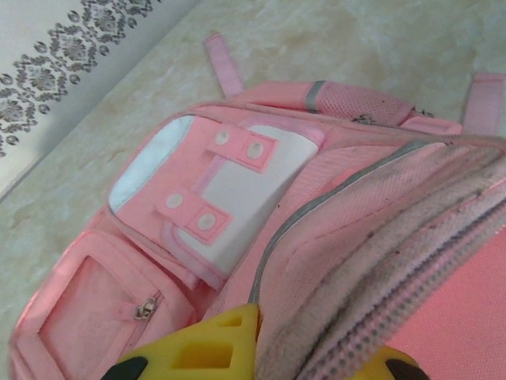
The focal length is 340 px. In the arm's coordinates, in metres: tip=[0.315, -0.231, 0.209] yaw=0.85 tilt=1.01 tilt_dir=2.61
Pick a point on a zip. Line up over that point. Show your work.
Zip: pixel (362, 339)
Spot straight below the gripper: (342, 371)
Offset right in the image ≈ 0.026 m
Offset up in the image ≈ -0.009 m (measured in the arm's xy plane; from this camera angle, the point appears above the landing spot)
Image right, in the arm's axes = (cos(yaw), sin(yaw)) = (cos(0.85), sin(0.85)) = (0.660, 0.751)
Image up, in the arm's axes = (-sin(yaw), cos(yaw)) = (-0.751, 0.660)
Move = offset right × image right + offset up × image up = 0.026 × (0.660, 0.751) + (-0.009) × (-0.751, 0.660) = (0.024, 0.014) m
New position = tip + move = (0.315, -0.231) + (0.024, 0.014) = (0.339, -0.217) m
Distance to move = √(0.024² + 0.014²) = 0.028 m
Already lined up (within 0.02 m)? 0.028 ≥ 0.02, so no
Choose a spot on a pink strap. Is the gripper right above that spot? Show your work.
Pink strap: pixel (219, 55)
Spot straight below the gripper: (342, 371)
Offset right in the image ≈ -0.124 m
Offset up in the image ≈ 0.391 m
Image right, in the arm's axes = (cos(yaw), sin(yaw)) = (cos(0.85), sin(0.85)) = (0.660, 0.751)
Image up, in the arm's axes = (-sin(yaw), cos(yaw)) = (-0.751, 0.660)
Move = offset right × image right + offset up × image up = -0.124 × (0.660, 0.751) + 0.391 × (-0.751, 0.660) = (-0.375, 0.165) m
New position = tip + move = (0.315, -0.231) + (-0.375, 0.165) = (-0.060, -0.066) m
Distance to move = √((-0.375)² + 0.165²) = 0.410 m
Lined up (within 0.02 m)? 0.410 ≥ 0.02, so no
